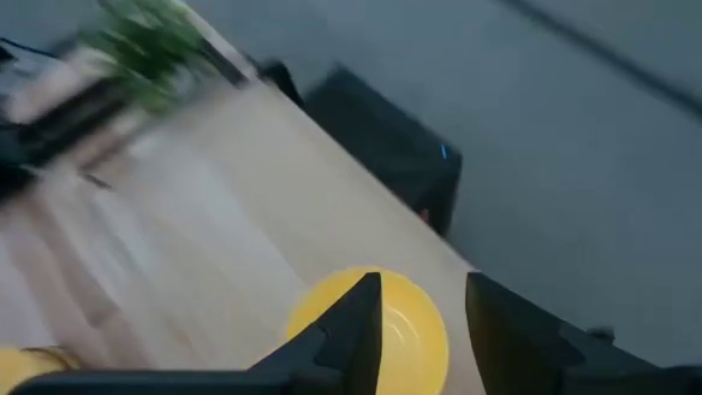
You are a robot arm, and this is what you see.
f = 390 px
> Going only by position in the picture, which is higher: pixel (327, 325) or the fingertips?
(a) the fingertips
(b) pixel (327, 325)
a
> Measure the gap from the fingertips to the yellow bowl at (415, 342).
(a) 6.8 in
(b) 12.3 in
a
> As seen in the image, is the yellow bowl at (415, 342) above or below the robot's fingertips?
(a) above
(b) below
b
